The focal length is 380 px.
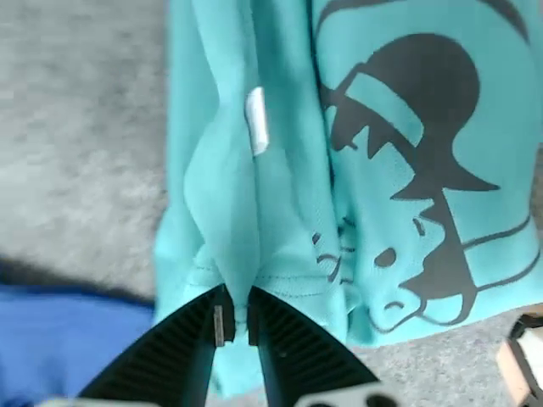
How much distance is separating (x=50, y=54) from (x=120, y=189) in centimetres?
6.0

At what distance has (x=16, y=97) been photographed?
0.15 meters

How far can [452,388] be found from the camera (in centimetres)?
25.1

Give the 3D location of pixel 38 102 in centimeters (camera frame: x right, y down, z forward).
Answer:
(-8.9, -3.9, 15.4)

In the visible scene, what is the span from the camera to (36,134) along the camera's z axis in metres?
0.16

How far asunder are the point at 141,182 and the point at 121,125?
1.05 inches

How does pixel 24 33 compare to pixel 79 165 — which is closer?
pixel 24 33

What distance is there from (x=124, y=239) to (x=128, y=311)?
0.04 metres

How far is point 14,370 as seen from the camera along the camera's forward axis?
20.9cm

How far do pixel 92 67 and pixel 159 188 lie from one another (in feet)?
0.18

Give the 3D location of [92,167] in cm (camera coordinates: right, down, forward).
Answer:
(-7.4, -1.4, 16.9)

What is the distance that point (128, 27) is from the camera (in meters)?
0.14

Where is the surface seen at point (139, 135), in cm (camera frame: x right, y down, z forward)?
(-5.2, -2.7, 16.4)

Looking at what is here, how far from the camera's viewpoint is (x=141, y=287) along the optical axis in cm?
19.6

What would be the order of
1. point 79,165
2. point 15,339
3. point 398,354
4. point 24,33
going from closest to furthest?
point 24,33, point 79,165, point 15,339, point 398,354

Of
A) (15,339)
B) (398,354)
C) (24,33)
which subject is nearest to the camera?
(24,33)

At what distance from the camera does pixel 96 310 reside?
19.7cm

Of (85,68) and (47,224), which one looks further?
(47,224)

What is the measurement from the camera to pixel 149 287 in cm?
19.6

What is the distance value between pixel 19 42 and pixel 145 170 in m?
0.07

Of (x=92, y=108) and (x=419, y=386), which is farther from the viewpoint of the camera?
(x=419, y=386)

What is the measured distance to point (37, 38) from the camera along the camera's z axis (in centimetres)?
14.4

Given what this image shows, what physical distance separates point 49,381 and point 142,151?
5.78 inches
